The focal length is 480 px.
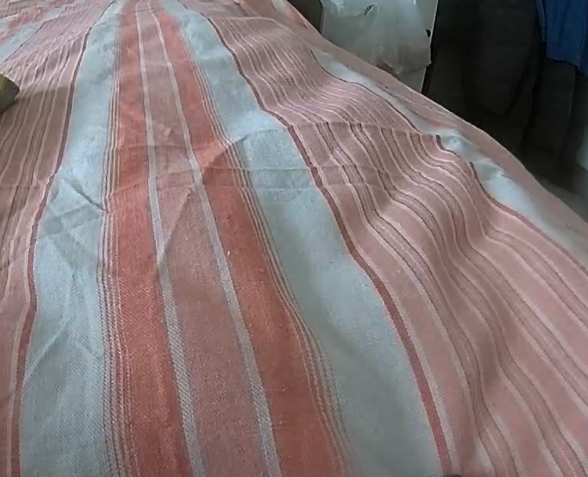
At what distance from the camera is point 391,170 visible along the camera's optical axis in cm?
22.7

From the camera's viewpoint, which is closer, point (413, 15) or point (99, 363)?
point (99, 363)

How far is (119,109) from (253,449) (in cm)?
22.3

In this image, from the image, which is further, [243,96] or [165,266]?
[243,96]

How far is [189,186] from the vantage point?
19.5cm

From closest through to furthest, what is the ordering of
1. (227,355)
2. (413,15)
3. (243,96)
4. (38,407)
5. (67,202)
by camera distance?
(38,407) < (227,355) < (67,202) < (243,96) < (413,15)

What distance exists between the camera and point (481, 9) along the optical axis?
1.533 metres

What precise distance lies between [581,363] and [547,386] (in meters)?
0.018

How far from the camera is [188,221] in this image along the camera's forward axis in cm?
17.3

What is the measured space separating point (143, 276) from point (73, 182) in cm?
7.6

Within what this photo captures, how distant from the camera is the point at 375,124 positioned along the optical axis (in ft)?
0.883

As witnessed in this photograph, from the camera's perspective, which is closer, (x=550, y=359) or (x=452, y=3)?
(x=550, y=359)

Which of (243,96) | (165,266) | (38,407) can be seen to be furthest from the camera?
(243,96)

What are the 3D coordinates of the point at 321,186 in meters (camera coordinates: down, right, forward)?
(-0.022, 0.012, 0.204)

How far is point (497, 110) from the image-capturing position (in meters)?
1.673

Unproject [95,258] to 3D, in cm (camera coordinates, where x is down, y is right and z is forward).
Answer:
(0.5, -6.6, 15.3)

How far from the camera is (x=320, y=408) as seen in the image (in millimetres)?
114

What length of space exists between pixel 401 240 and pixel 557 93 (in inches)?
74.23

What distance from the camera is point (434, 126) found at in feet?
0.934

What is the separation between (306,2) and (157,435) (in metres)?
1.691

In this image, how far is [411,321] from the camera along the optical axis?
0.144 meters

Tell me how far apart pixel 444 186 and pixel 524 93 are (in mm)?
1741

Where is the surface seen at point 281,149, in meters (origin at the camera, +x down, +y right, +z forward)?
(-0.042, -0.005, 0.229)
